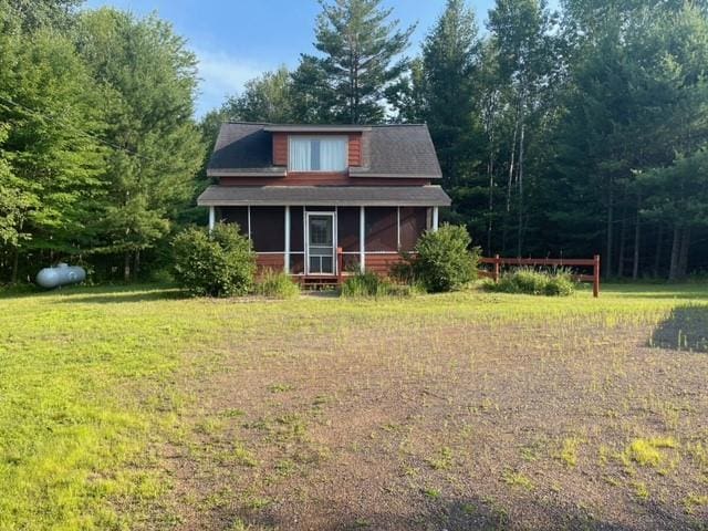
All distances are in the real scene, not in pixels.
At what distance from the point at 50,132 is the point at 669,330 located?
744 inches

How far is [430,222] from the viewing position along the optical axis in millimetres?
17031

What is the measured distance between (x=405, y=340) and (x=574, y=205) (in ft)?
61.3

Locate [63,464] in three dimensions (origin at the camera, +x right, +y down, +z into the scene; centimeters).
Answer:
(-211, 144, 378)

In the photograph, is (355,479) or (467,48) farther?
(467,48)

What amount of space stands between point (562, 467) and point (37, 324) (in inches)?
352

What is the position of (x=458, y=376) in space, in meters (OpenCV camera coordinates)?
(1.16, 1.23, 5.78)

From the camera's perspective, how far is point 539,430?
14.0ft

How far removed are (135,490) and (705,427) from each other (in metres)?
4.37

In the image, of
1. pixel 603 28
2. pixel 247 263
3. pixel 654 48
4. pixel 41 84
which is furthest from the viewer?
pixel 603 28

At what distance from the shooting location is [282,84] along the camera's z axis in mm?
37844

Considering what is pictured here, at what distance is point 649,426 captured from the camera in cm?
429

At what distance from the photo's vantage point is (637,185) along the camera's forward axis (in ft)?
67.2

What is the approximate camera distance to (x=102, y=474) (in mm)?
3670

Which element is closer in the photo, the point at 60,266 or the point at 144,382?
the point at 144,382

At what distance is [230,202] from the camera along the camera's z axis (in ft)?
51.2

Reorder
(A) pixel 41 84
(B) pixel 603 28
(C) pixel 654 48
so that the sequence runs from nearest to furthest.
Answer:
(A) pixel 41 84 → (C) pixel 654 48 → (B) pixel 603 28

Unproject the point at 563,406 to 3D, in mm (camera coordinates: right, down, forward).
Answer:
(1931, 1299, 4797)

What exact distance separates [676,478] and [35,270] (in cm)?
2248

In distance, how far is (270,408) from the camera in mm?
4910

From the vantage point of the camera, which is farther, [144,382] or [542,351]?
[542,351]

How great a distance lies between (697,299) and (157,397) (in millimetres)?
13134

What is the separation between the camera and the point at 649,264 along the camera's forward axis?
24422 millimetres
